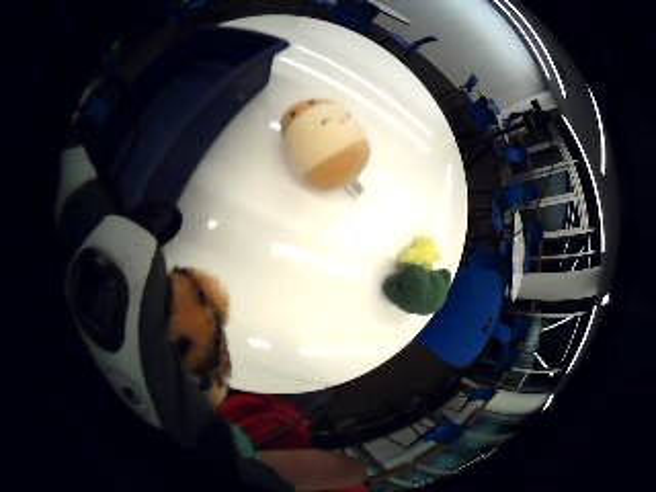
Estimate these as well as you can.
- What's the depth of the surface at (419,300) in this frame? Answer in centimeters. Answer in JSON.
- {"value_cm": 21.9}
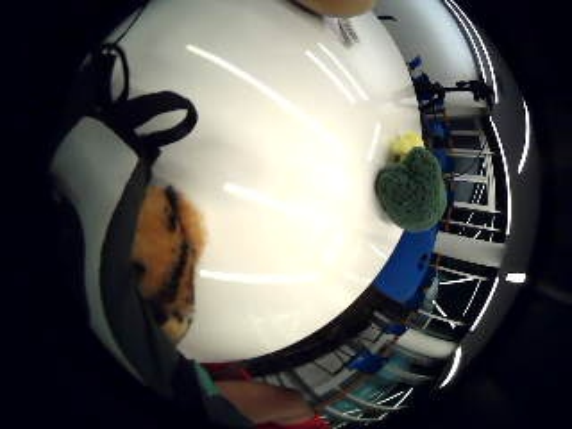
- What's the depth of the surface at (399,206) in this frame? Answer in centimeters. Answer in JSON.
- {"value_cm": 13.5}
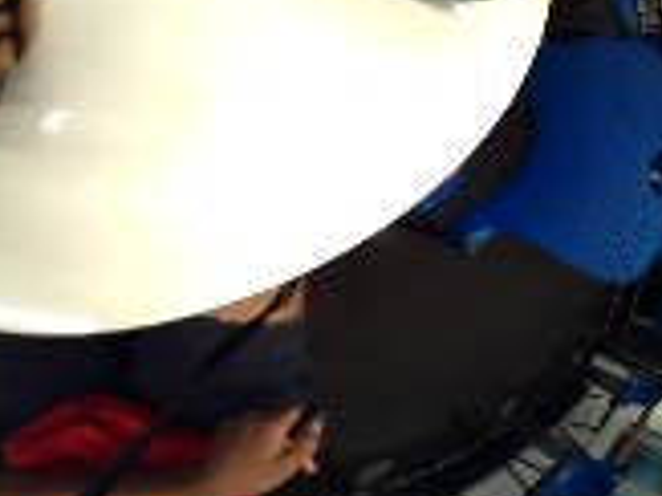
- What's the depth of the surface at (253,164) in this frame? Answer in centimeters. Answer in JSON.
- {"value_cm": 15.6}
